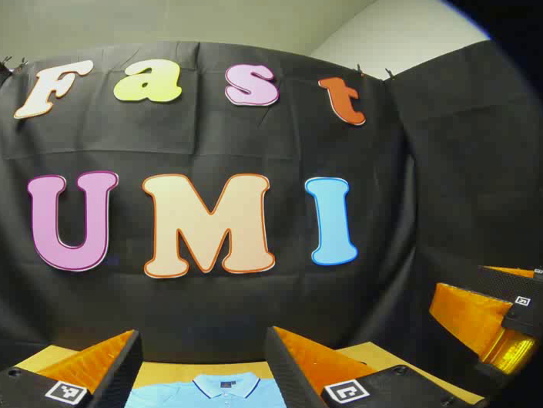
i need the depth for point [381, 222]
Reply in plain English.

That's 30.1 in.

Find the distance between point [283, 197] and the camera. Reply in plain English.

I'd say 27.2 in.

Between point [326, 321] and point [390, 279], how far is it? Reply in plain English.

Estimated: 11.2 in.

depth of point [326, 321] relative to point [182, 368], how much more
Reply in plain English.

About 6.4 in.

